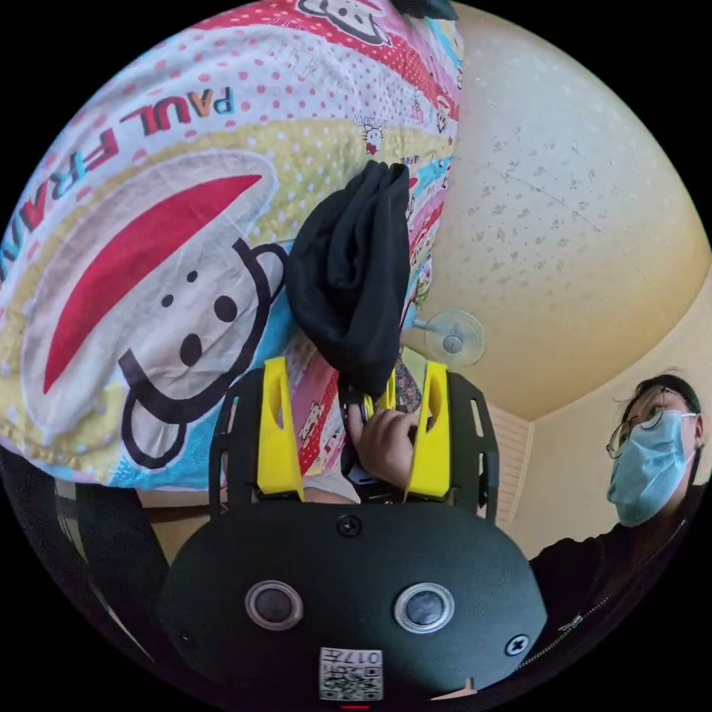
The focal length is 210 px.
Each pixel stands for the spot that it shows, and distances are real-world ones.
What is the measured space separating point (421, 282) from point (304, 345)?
1330 mm

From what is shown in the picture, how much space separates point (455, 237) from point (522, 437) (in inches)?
124.02

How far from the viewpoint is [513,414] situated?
278.4 cm

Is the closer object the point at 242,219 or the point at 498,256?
the point at 242,219

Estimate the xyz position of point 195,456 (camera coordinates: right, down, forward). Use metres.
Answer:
(-0.140, 0.079, 0.135)

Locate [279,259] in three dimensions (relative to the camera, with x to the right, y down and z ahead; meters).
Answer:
(-0.076, -0.099, 0.177)

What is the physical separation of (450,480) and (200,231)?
0.180 m

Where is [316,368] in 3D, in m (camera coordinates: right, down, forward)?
(-0.081, 0.008, 0.387)

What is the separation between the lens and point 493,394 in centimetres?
265.1

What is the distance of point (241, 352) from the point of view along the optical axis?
6.88 inches

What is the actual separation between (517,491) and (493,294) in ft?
9.667

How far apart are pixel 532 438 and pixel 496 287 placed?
2.744m

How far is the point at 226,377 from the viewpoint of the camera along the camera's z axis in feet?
0.538

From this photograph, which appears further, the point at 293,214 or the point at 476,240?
the point at 476,240

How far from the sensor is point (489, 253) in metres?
1.227

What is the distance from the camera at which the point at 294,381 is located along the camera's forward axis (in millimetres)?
313

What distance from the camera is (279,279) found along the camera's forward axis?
0.622 feet

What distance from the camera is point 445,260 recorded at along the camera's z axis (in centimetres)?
145.4

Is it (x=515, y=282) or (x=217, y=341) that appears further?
(x=515, y=282)

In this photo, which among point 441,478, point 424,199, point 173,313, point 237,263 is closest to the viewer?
point 441,478

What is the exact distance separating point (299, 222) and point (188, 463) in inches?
9.59

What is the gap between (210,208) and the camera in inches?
3.45

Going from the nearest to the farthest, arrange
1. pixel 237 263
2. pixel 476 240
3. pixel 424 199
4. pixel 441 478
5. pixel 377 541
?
pixel 377 541 → pixel 441 478 → pixel 237 263 → pixel 424 199 → pixel 476 240
